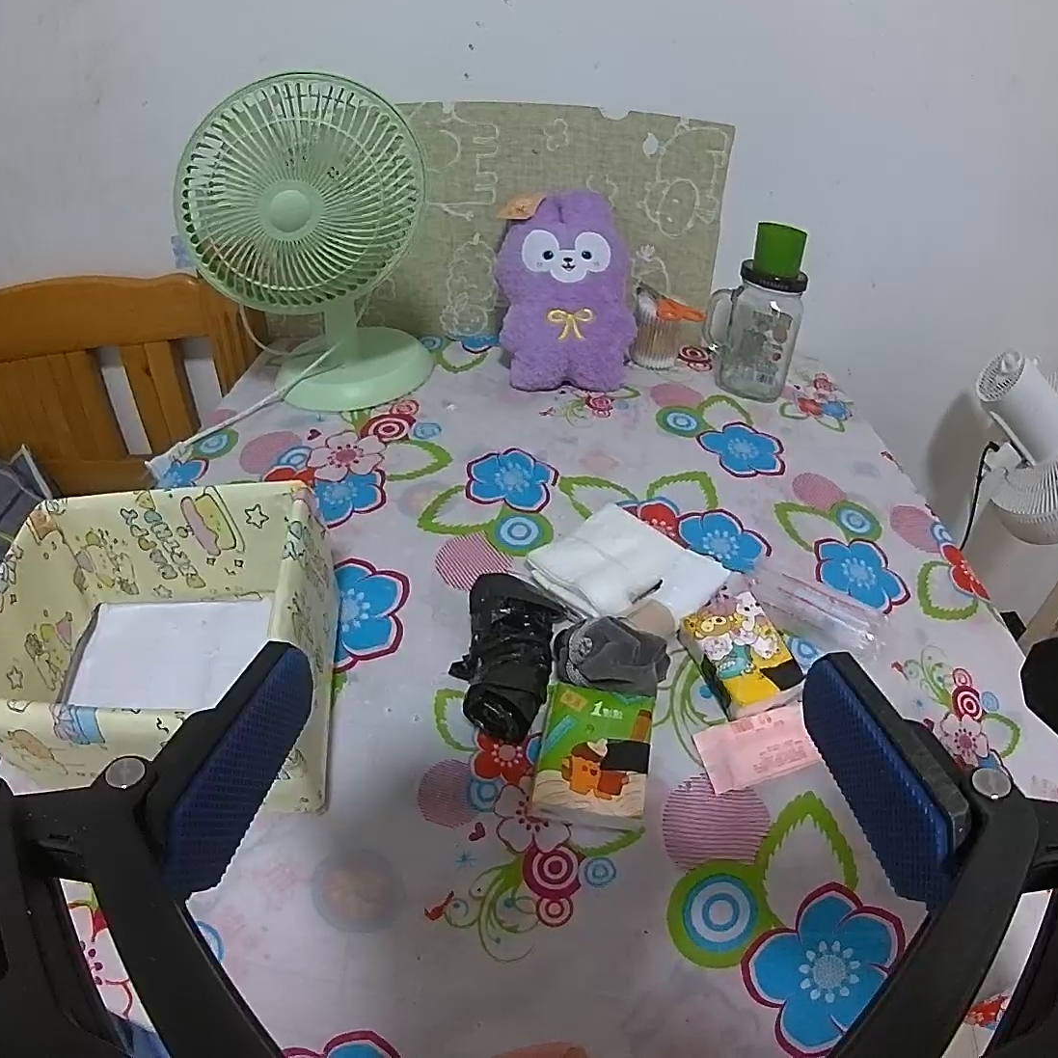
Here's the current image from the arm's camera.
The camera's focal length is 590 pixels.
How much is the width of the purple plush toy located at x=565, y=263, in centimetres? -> Somewhere near 12.4 centimetres.
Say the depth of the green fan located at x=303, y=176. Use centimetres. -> It's roughly 38.2 centimetres from the lens.
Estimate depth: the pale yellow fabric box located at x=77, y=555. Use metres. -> The pale yellow fabric box located at x=77, y=555 sits about 0.289 metres away.
